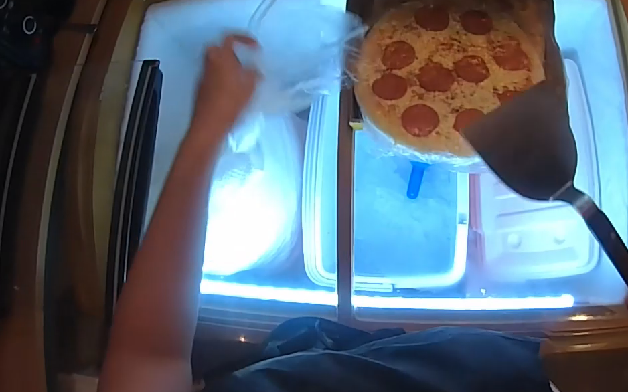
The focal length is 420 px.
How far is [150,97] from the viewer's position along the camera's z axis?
548 millimetres

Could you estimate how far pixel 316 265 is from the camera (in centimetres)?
75.0

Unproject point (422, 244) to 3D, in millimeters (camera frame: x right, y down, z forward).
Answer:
(247, 111, 919)

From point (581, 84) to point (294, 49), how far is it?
0.570 m

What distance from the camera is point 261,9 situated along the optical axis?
43.0cm

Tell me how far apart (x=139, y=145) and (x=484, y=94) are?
17.70 inches

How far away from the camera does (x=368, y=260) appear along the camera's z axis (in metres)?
0.935

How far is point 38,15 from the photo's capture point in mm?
600

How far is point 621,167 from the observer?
0.507 meters

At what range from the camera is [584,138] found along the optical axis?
0.624m

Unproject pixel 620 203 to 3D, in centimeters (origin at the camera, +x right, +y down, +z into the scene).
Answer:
(46.5, 0.7, 50.6)

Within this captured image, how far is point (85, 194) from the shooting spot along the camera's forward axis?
0.604 meters

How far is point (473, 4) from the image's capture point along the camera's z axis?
18.02 inches

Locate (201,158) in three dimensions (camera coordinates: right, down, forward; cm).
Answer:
(-9.9, -3.3, 35.3)

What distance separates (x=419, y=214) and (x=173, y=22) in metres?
0.688
